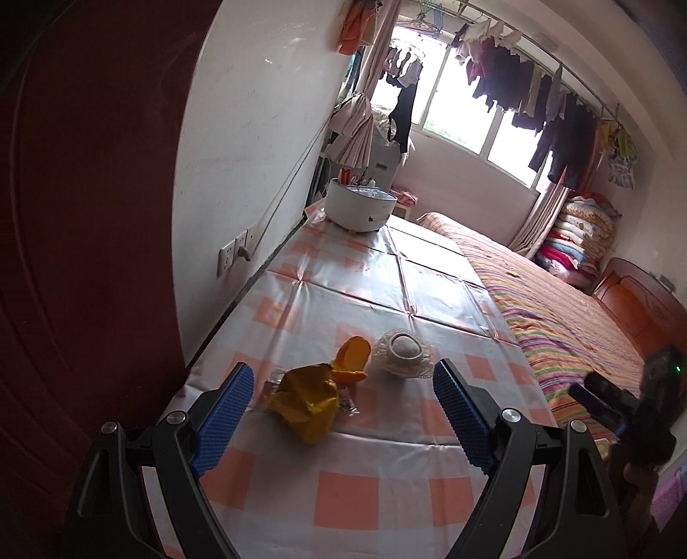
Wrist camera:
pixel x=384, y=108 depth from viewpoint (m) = 1.703
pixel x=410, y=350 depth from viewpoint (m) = 0.313
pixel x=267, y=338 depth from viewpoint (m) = 0.310
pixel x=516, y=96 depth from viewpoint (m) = 1.408
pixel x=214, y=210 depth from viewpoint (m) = 0.532
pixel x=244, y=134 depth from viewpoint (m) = 0.512
